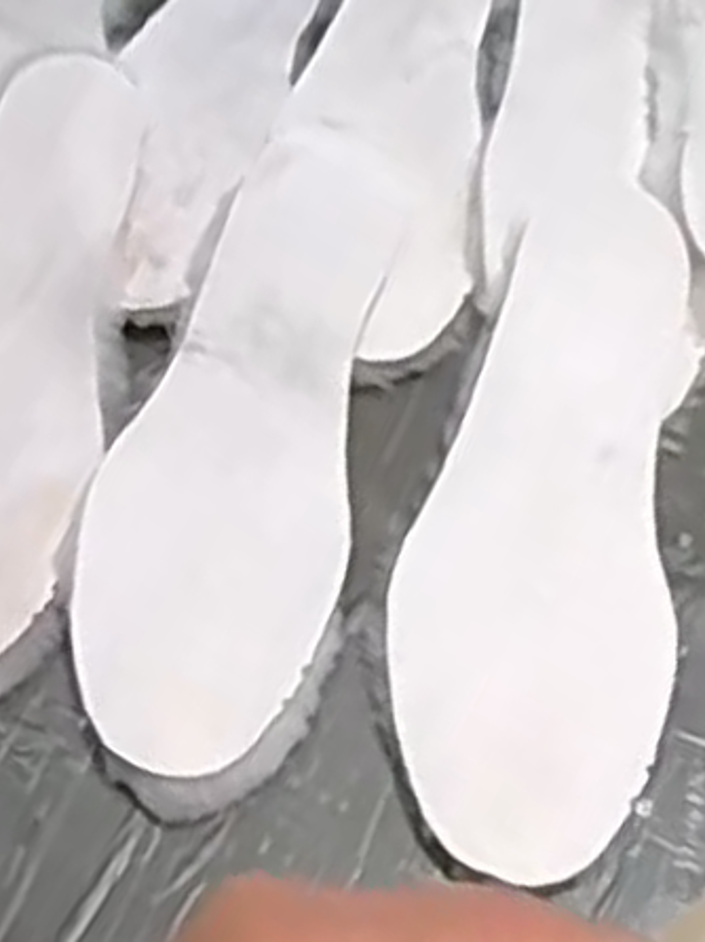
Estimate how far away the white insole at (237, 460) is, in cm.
54.2
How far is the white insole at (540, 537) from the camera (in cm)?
52.6
